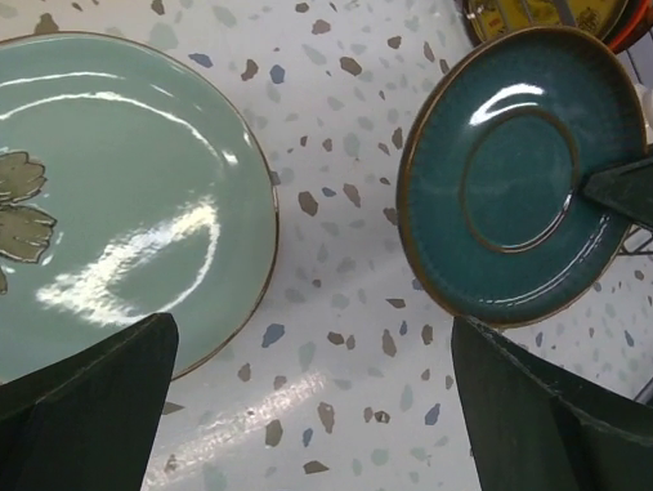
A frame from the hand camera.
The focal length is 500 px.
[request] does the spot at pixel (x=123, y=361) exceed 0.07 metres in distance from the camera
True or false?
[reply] True
